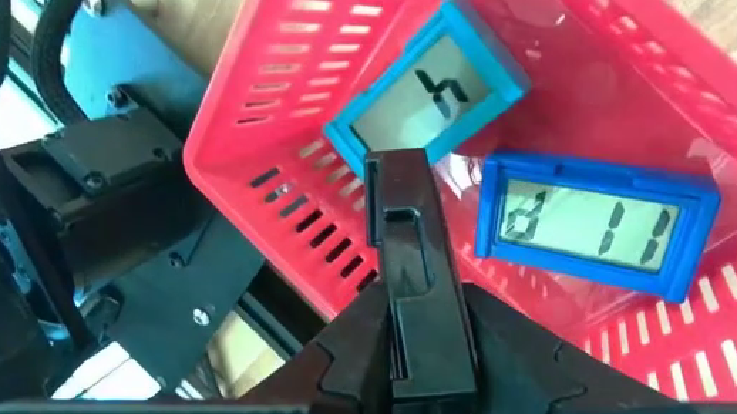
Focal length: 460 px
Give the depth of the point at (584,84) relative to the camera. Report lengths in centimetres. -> I'd estimate 13.4 centimetres.
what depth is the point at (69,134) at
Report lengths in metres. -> That's 0.165 metres.
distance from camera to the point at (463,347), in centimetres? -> Somewhere near 7.9 centimetres.
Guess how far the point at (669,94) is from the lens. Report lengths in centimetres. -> It's roughly 12.3 centimetres from the lens.
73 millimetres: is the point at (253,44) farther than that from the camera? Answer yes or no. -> Yes
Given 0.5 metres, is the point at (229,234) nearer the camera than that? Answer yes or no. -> Yes
